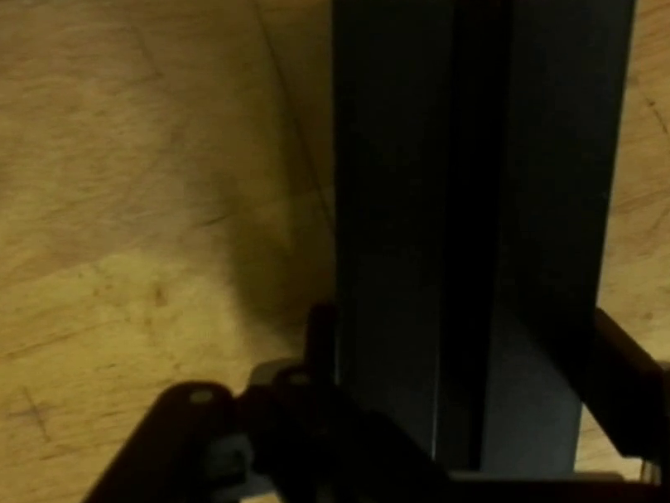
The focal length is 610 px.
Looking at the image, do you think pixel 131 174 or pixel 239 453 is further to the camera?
pixel 131 174

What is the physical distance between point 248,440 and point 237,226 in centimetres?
6.3

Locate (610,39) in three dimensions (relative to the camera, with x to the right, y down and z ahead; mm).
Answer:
(58, -45, 128)

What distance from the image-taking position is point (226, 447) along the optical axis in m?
0.109

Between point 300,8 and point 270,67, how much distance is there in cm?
1.5

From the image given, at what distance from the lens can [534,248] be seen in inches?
5.69

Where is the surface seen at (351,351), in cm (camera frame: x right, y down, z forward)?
(0.4, 2.6, 15.4)

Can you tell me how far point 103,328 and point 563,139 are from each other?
0.127m

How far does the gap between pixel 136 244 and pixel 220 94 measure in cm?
4.5

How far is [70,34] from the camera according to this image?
142 millimetres

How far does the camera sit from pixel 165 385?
0.571 feet

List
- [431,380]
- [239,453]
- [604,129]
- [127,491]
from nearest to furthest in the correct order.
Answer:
[127,491], [239,453], [604,129], [431,380]

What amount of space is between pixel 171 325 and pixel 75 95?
63 millimetres

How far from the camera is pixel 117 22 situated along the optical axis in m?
0.141

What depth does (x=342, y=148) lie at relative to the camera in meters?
0.137

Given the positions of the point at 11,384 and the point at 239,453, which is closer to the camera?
the point at 239,453

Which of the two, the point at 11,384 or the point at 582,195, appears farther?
the point at 11,384

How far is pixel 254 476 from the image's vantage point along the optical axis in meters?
0.115

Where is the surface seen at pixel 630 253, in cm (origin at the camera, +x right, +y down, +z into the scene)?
(7.9, 0.1, 16.2)

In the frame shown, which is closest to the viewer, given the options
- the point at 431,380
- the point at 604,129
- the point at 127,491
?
the point at 127,491

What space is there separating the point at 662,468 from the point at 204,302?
0.376ft

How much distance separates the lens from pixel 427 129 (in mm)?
135

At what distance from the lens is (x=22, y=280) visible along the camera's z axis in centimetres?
16.2
